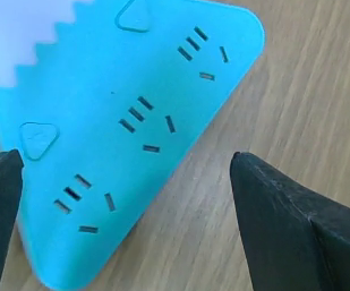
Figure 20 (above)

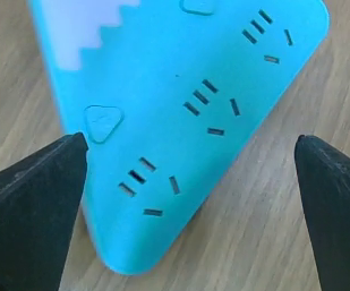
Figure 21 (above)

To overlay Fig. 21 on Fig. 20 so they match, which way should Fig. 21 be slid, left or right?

left

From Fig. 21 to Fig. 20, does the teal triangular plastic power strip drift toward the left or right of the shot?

left

